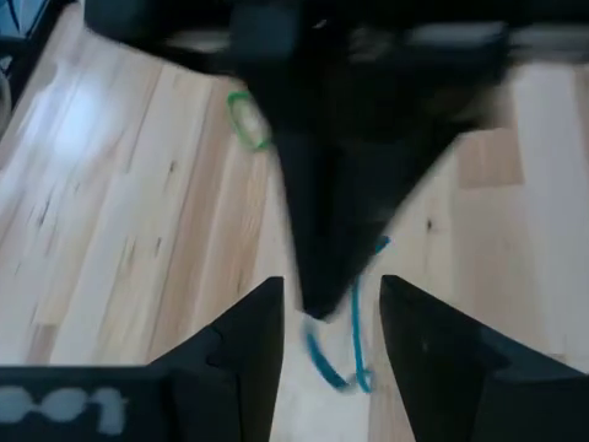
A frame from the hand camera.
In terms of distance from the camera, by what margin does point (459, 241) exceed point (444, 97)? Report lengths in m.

Approximately 0.156 metres.

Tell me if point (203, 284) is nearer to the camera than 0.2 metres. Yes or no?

No.

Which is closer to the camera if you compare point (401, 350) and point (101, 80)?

Point (401, 350).

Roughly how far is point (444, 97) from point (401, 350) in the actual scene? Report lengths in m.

Approximately 0.057 metres.

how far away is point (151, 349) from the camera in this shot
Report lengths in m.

Approximately 0.291 metres.

